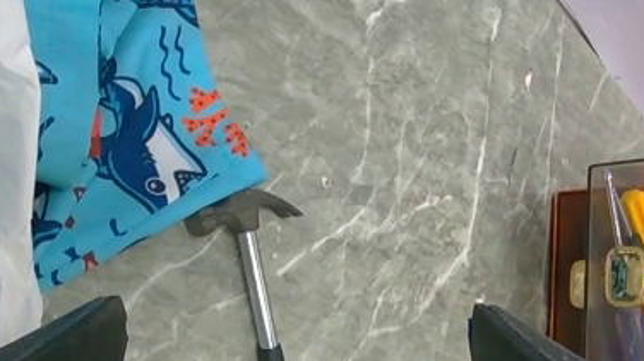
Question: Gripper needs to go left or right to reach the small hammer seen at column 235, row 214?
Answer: left

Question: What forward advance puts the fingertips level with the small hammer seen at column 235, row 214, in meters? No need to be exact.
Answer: 0.15

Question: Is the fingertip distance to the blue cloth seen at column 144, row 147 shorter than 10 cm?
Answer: no

